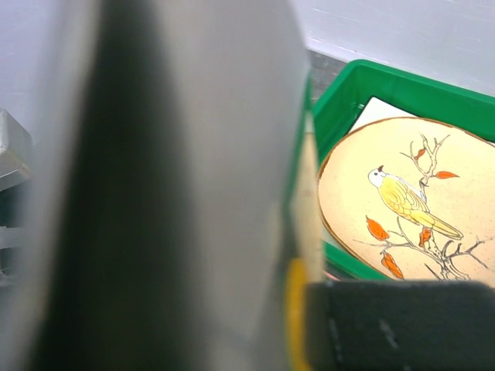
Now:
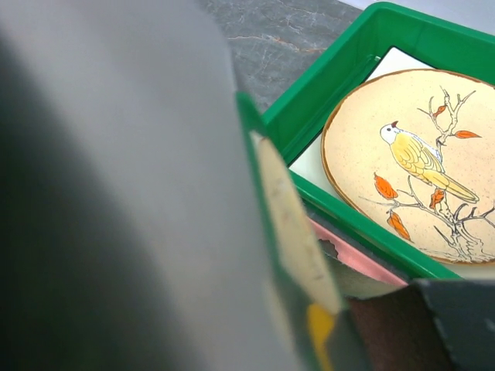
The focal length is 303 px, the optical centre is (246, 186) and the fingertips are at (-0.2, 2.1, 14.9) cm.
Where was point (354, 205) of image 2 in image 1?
[349, 249]
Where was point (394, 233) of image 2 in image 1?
[388, 273]
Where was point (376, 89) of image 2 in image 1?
[361, 137]
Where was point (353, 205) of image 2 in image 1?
[348, 249]
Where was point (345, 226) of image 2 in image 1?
[343, 269]
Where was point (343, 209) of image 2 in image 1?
[339, 255]
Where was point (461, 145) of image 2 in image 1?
[442, 185]
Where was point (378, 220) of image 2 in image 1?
[373, 262]
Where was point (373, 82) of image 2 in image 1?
[358, 131]
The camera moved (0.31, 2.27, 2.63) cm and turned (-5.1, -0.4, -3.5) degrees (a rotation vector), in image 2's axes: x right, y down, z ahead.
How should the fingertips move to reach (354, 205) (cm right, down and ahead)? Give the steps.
Match in image 1: (349, 249)
Lens distortion: small
Corrected for the turn = (349, 249) rotated by (5.1, 0.4, 3.5) degrees = (347, 228)
Disparity in y = 228 − 205 = 23 px
Pixels from centre = 228 − 186 = 42 px
Depth = (focal length × move down − pixels from centre × move ahead) / disparity = (303 × 2.27 − 42 × 2.63) / 23 = (687.81 − 110.46) / 23 = 577.35 / 23 = 25.1 cm
Right of the camera = (x − centre x) × depth / focal length = (354 − 246) × 25.1 / 303 = 8.9 cm
Down from the camera = (y − centre y) × depth / focal length = (205 − 186) × 25.1 / 303 = 1.6 cm
Offset = (right, down, depth) − fingertips = (8.9, 1.6, 25.1) − (-0.2, 2.1, 14.9) = (9.1, -0.5, 10.2) cm
Between the fingers? no
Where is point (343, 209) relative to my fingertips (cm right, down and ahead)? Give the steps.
Match in image 1: (339, 255)
Lens distortion: small
Corrected for the turn = (339, 255) rotated by (5.1, 0.4, 3.5) degrees = (336, 233)
Disparity in y = 233 − 209 = 24 px
Pixels from centre = 233 − 186 = 47 px
Depth = (focal length × move down − pixels from centre × move ahead) / disparity = (303 × 2.27 − 47 × 2.63) / 24 = (687.81 − 123.61) / 24 = 564.2 / 24 = 23.5 cm
Right of the camera = (x − centre x) × depth / focal length = (343 − 246) × 23.5 / 303 = 7.5 cm
Down from the camera = (y − centre y) × depth / focal length = (209 − 186) × 23.5 / 303 = 1.8 cm
Offset = (right, down, depth) − fingertips = (7.5, 1.8, 23.5) − (-0.2, 2.1, 14.9) = (7.7, -0.3, 8.6) cm
Between the fingers? no
